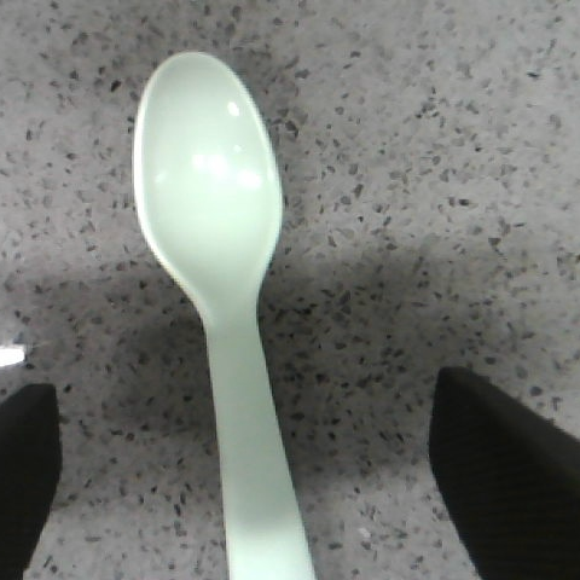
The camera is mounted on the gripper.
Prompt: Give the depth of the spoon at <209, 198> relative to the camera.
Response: ~133 millimeters.

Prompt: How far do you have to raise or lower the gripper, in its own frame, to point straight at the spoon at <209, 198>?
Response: 37 millimeters up.

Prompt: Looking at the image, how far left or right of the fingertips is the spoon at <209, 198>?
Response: 7 millimeters left.

